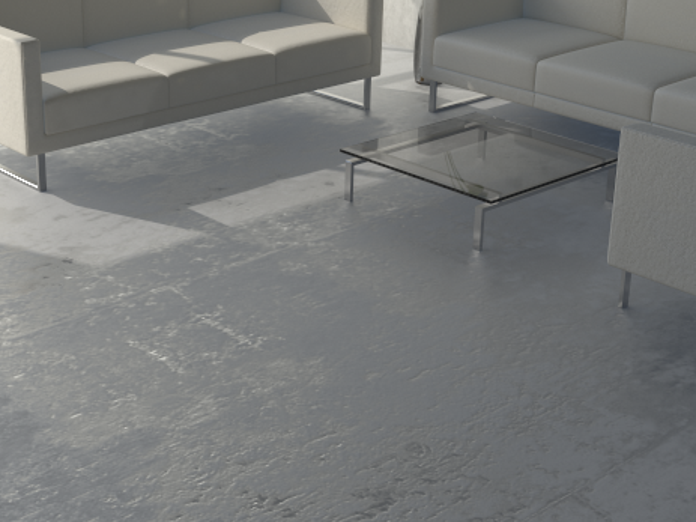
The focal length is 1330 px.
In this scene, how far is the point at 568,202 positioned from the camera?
5066mm

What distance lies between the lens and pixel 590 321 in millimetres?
4100

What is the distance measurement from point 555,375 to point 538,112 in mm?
2622

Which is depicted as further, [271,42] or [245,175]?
[271,42]

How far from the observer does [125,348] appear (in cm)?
382

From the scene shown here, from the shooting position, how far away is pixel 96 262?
439 centimetres

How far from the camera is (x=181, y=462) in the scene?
3.27 metres

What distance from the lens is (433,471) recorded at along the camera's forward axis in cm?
328

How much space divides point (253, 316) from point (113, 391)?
61cm

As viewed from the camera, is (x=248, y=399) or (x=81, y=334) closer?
(x=248, y=399)

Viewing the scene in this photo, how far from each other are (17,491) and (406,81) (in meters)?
3.92

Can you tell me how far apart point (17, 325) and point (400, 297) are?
1.19 m

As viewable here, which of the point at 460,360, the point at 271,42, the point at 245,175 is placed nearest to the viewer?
the point at 460,360

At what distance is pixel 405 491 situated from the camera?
10.5ft

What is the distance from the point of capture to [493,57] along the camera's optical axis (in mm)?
5741

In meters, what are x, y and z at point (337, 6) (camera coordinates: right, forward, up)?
(-0.05, 6.08, 1.17)

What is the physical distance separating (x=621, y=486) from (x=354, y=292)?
125 centimetres

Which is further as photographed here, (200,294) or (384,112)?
(384,112)

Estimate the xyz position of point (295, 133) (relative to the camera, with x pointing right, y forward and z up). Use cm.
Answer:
(-23, 578, 56)

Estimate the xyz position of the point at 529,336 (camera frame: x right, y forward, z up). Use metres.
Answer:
(0.53, 3.99, -0.22)

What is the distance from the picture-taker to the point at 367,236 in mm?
4679

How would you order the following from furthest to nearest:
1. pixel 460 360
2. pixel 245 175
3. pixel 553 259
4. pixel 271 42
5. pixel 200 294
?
pixel 271 42 > pixel 245 175 > pixel 553 259 > pixel 200 294 > pixel 460 360

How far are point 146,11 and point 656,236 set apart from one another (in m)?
2.76
